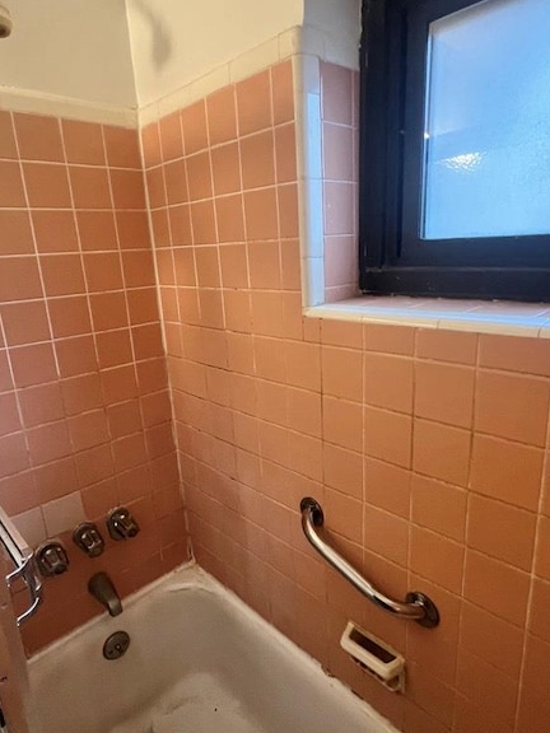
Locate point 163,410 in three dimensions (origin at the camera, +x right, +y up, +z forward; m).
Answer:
(-0.35, -0.14, 1.40)

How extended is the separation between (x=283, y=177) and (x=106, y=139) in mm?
575

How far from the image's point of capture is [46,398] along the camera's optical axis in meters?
1.16

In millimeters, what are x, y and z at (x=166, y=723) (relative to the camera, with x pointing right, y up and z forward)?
(-335, -1097, 1356)

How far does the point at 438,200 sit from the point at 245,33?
52 centimetres

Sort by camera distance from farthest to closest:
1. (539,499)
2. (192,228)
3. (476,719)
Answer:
(192,228)
(476,719)
(539,499)

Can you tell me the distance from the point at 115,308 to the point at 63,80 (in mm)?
560

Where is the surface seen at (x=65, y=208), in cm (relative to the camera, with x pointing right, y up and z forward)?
(-53, 40, 113)

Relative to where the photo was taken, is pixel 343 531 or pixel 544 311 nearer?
pixel 544 311

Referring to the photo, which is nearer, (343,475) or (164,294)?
(343,475)

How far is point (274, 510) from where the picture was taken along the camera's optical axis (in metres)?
1.14

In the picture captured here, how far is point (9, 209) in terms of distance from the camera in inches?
41.1

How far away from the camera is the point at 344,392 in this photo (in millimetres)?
896

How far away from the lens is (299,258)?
36.4 inches

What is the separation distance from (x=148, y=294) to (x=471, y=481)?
0.99 m

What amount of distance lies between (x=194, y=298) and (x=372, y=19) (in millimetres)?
737

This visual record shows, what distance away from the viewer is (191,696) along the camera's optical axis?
1.42m

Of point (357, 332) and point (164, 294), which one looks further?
point (164, 294)

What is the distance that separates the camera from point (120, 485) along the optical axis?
1.33m

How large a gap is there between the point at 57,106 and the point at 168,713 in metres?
1.75

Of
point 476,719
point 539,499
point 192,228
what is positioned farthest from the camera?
point 192,228

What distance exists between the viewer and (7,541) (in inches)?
31.7

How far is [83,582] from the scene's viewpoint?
4.23 feet
